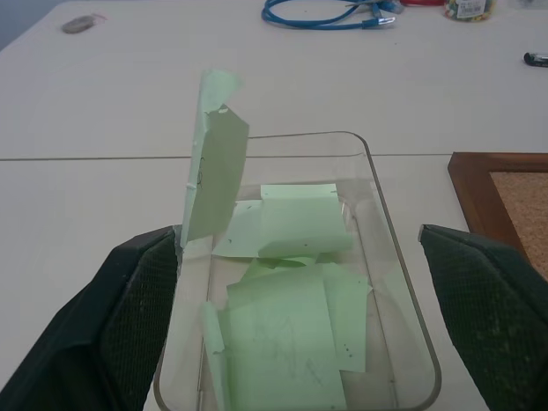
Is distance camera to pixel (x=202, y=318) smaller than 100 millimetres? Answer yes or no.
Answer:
no
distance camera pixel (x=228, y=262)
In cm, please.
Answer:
about 21 centimetres
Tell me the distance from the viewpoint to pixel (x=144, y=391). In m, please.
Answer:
about 0.07 metres
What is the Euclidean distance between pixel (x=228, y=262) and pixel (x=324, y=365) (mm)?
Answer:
about 80 millimetres
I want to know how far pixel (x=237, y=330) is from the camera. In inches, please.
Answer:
about 7 inches
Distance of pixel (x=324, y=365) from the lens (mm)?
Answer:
about 169 millimetres
